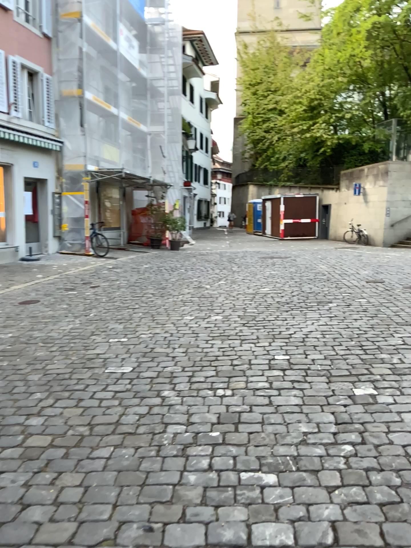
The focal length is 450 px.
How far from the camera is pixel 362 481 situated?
216 cm

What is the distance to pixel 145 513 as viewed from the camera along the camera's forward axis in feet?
6.57

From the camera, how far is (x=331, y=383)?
10.9ft

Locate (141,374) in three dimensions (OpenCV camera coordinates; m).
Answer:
(-0.53, 0.84, 3.70)

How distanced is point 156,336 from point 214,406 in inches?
74.1

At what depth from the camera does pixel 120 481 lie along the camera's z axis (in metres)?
2.25

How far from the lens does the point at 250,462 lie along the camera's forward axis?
7.75 feet

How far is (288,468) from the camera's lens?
90.2 inches

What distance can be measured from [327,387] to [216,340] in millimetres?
1546

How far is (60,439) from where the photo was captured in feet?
8.89

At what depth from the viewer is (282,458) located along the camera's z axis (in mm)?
2389

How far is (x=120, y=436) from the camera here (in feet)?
8.85

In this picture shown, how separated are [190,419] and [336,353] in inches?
66.5

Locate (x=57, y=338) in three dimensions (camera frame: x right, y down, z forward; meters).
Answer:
(-1.58, 0.70, 4.82)

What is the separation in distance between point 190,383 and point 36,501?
4.96 feet

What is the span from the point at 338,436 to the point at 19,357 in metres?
3.01

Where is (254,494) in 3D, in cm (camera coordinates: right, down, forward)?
(22, 103, 210)
